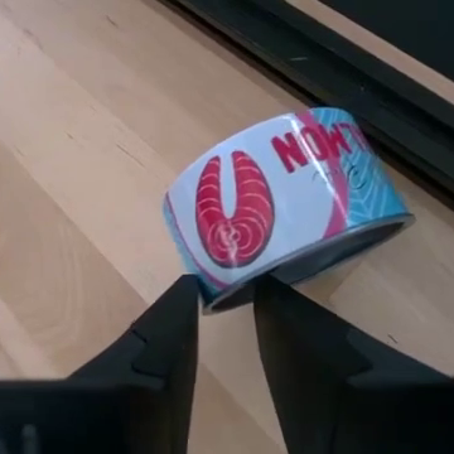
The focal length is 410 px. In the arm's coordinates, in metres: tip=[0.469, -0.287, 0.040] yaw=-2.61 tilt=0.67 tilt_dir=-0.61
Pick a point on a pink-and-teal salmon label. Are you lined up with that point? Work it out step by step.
Pink-and-teal salmon label: at (289, 207)
Spot straight below the gripper: (233, 296)
Error right in the picture ≈ 0.018 m
Error up in the picture ≈ 0.016 m
Picture right, in the arm's axes = (cos(yaw), sin(yaw)) = (cos(-2.61), sin(-2.61)) = (-0.862, -0.507)
Picture up, in the arm's axes = (-sin(yaw), cos(yaw)) = (0.507, -0.862)
Move = error right × picture right + error up × picture up = 0.018 × (-0.862, -0.507) + 0.016 × (0.507, -0.862) = (-0.007, -0.023) m
New position = tip + move = (0.469, -0.287) + (-0.007, -0.023) = (0.462, -0.310) m
Length of the move = √((-0.007)² + (-0.023)²) = 0.024 m
Lined up (within 0.02 m)? 0.024 ≥ 0.02, so no
